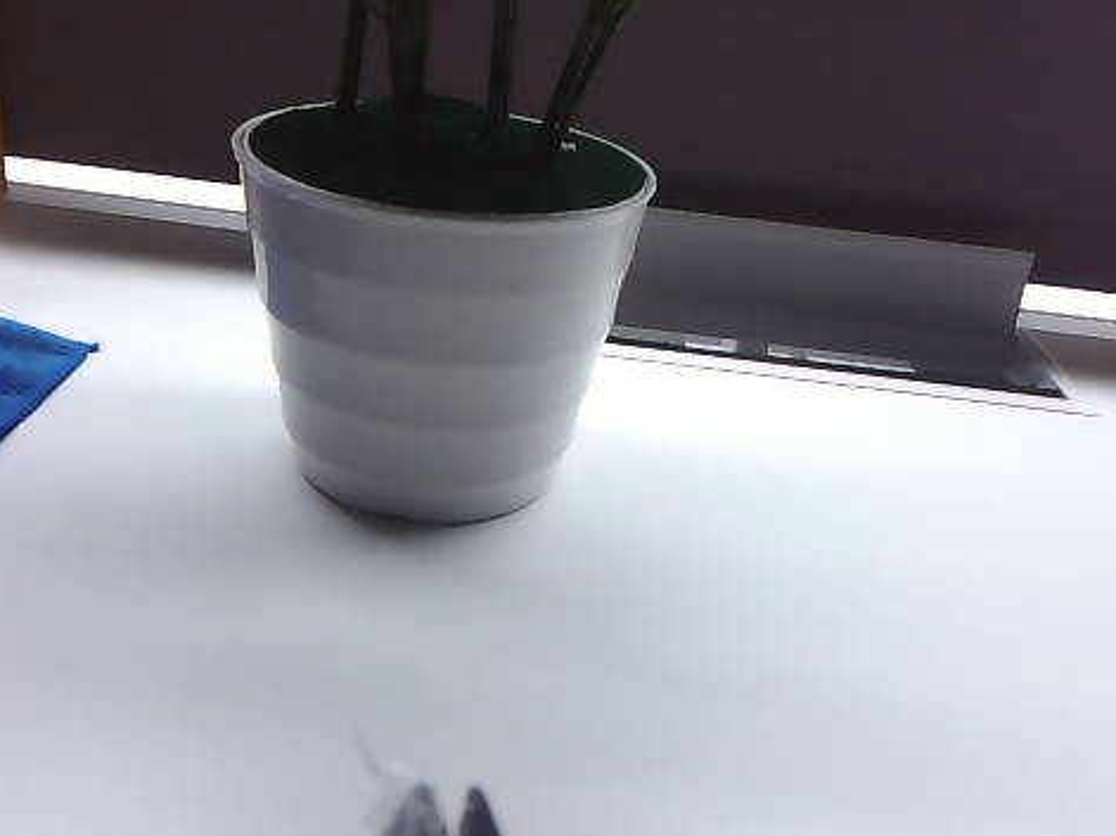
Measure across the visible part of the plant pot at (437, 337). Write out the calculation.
Real size ≈ 12.6 cm
Edges: (263, 299), (601, 346)
Size in pixels = √((601 - 263)² + (346 - 299)²) = 341 px
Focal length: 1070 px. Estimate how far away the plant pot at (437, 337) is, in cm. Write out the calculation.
Depth = focal length × real size / size in pixels = 1070 × 12.6 / 341 = 39.5 cm
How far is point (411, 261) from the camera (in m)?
0.350
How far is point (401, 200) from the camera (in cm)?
41.0
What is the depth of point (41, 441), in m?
0.440
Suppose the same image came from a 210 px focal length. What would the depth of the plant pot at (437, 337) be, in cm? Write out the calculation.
Depth = focal length × real size / size in pixels = 210 × 12.6 / 341 = 7.8 cm
